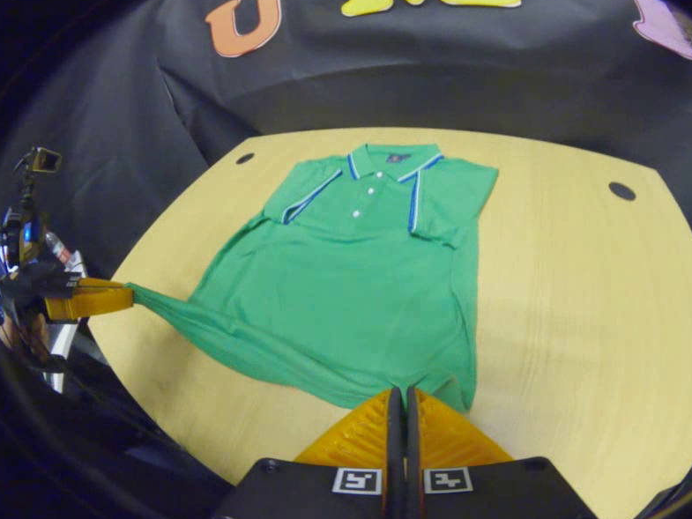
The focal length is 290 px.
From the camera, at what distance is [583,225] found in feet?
0.930

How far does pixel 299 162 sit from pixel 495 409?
588mm

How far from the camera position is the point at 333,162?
0.529 metres

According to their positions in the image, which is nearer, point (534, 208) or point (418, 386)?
point (418, 386)

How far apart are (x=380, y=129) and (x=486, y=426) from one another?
65.7 cm

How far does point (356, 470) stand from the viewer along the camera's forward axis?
0.062 metres

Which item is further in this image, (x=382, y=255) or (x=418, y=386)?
(x=382, y=255)

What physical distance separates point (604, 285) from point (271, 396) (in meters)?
0.397

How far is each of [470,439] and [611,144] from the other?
65.6cm

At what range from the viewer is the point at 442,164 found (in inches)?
17.40

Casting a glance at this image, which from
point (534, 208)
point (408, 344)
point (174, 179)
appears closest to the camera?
point (408, 344)

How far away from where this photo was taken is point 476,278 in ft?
0.926

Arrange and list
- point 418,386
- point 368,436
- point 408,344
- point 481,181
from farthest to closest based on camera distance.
1. point 481,181
2. point 408,344
3. point 418,386
4. point 368,436

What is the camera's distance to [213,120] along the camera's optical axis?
76.3 centimetres

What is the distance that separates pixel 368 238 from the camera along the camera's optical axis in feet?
1.194

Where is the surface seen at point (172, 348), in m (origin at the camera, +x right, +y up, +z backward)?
(-0.259, -0.137, -0.333)

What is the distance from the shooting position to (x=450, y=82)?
42.5 centimetres

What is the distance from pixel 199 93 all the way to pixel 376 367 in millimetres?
981

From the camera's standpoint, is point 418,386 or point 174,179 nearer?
point 418,386

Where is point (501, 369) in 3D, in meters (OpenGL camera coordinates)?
(0.137, -0.115, -0.211)

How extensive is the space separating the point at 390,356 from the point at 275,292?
169 mm

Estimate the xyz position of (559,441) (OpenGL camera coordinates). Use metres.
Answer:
(0.174, -0.183, -0.141)

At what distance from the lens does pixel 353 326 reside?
286 mm
